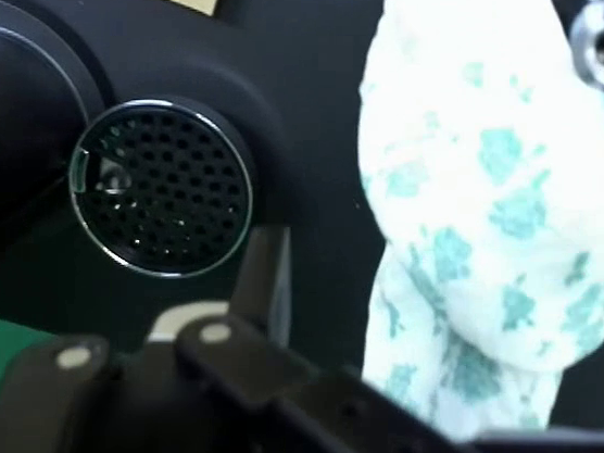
How far away from the viewer does the spot at pixel (39, 430) sit?
a. 5.0 centimeters b. 9.7 centimeters

b. 9.7 centimeters

How far away from the viewer does the spot at pixel (87, 199) sit?
a. 11.9 centimeters b. 17.8 centimeters c. 26.7 centimeters d. 40.0 centimeters

d. 40.0 centimeters

How far away from the viewer does the spot at pixel (551, 242) sit?
a. 38.3 centimeters b. 81.6 centimeters c. 8.4 centimeters d. 18.0 centimeters

d. 18.0 centimeters

